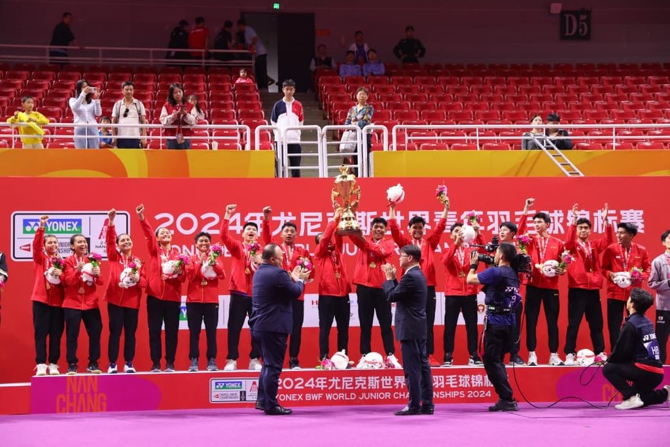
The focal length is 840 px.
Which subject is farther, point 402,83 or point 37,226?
point 402,83

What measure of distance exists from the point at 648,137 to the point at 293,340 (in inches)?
228

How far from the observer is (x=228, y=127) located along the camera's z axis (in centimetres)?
1054

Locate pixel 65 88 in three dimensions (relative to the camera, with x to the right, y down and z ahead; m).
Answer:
(-4.80, -2.41, 14.96)

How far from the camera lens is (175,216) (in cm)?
1035

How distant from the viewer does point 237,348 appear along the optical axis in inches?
360

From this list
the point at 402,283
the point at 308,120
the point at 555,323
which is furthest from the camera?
the point at 308,120

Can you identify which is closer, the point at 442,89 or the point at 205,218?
the point at 205,218

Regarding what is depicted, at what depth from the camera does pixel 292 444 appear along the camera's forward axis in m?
6.27

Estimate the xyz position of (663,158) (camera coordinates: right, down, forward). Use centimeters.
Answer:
(449, -89, 1151)

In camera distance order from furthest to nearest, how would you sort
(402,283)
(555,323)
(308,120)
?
(308,120), (555,323), (402,283)

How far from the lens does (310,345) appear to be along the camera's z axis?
10398 millimetres

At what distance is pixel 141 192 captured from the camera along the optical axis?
10.3m

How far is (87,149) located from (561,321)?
21.0ft

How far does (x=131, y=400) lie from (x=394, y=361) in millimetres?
2812

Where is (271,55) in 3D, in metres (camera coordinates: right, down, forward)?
(-1.41, -3.72, 18.67)

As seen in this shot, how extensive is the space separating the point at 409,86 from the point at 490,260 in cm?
844

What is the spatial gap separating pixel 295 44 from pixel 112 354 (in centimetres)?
1096

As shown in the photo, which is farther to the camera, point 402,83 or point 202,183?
point 402,83

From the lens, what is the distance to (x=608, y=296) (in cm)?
964

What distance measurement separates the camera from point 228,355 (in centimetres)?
912

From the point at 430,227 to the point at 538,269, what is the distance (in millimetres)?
1665

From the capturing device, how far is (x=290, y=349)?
9.33 meters
